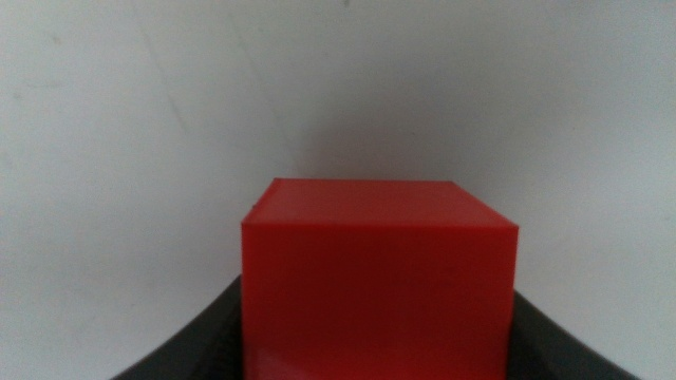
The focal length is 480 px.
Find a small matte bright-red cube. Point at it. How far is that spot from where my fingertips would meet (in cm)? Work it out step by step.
Where the fingertips would meet: at (364, 316), depth ≈ 11.9 cm
Small matte bright-red cube: at (378, 258), depth ≈ 9.2 cm
Forward = object depth − fingertip depth = 9.2 − 11.9 = -2.7 cm
Right of the fingertips ≈ 0.1 cm
Down from the fingertips ≈ -1.8 cm
Distance = √(forward² + right² + down²) = √((-2.7)² + 0.1² + (-1.8)²) = 3.2 cm
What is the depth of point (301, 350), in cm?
9.5
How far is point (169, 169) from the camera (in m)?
0.14
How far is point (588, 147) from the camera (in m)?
0.15
